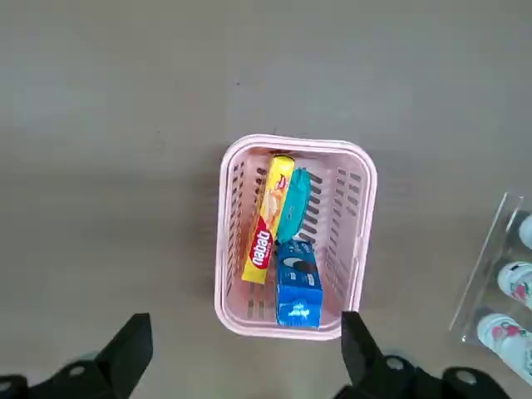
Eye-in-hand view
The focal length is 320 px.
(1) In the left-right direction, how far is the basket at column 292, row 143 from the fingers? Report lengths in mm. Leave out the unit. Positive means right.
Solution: 38
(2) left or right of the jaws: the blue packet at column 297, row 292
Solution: right
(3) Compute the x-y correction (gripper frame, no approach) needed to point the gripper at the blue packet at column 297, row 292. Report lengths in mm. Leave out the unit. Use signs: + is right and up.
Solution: 46, -92
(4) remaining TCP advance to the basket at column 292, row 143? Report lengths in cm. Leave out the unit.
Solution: 25.6
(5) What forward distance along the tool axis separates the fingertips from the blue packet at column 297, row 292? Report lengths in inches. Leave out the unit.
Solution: 9.8
